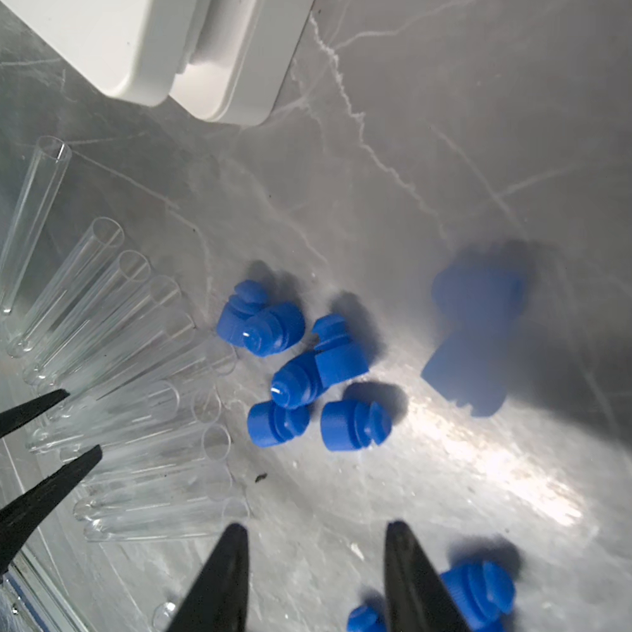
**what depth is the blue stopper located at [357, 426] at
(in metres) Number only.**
0.133

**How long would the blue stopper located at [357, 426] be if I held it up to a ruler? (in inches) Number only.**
0.9

